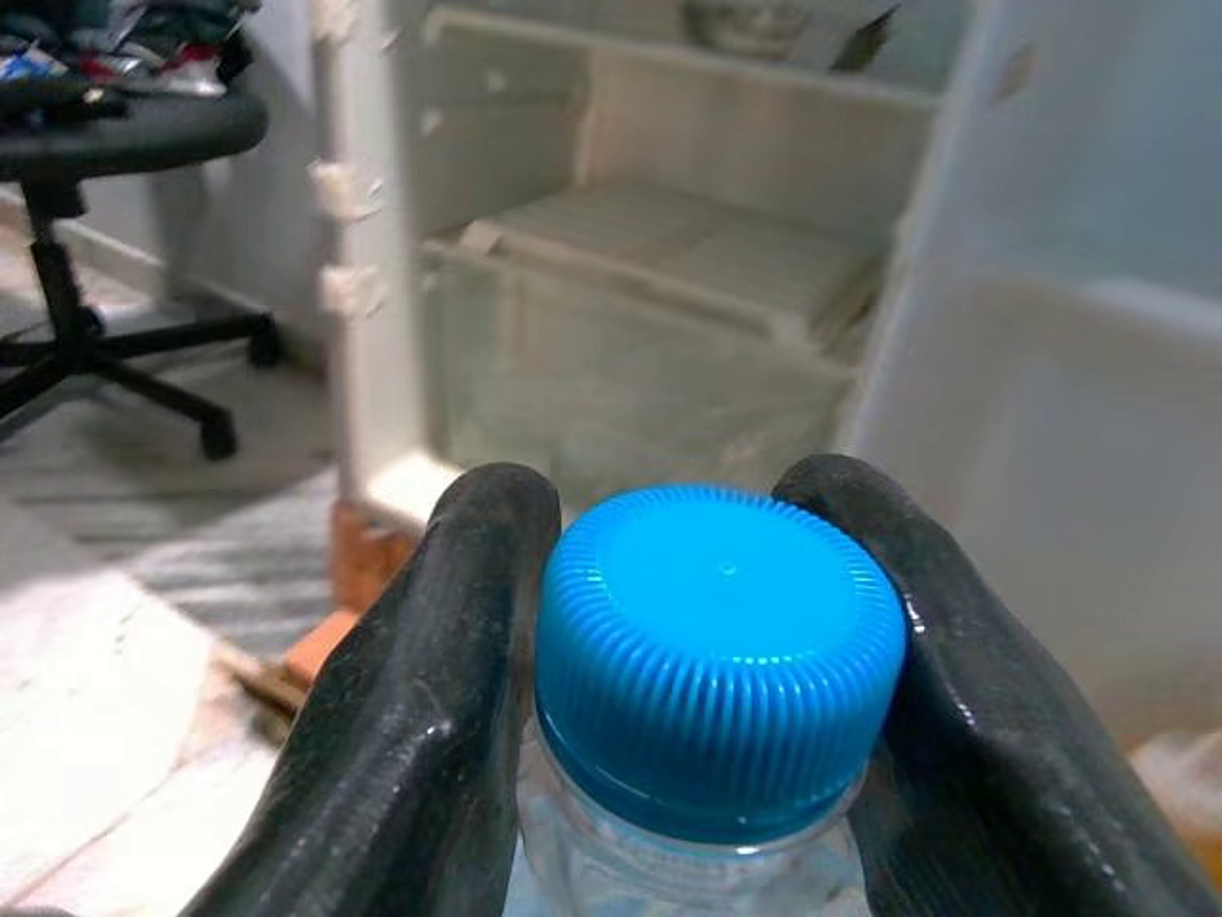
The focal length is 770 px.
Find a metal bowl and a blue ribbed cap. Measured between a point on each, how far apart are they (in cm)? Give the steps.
Metal bowl: at (749, 29), depth ≈ 52.6 cm
Blue ribbed cap: at (718, 648), depth ≈ 5.9 cm
Offset in the image plane ≈ 32.2 cm
Depth offset = 52.6 - 5.9 = 46.7 cm
Straight-line distance = √(offset in the image plane² + depth offset²) = √(32.2² + 46.7²) = 56.7 cm
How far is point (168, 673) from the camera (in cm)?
85.1
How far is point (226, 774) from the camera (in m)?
0.766
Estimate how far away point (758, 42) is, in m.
0.525
